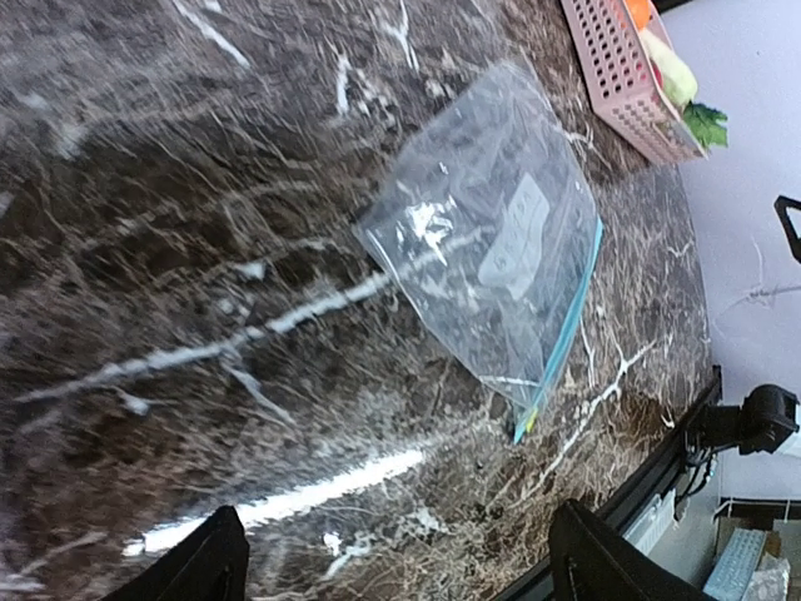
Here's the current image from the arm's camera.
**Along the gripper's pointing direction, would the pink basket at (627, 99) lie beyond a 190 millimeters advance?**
yes

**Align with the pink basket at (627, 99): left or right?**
right

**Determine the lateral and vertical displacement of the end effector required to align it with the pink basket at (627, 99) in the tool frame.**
right 236 millimeters; up 130 millimeters

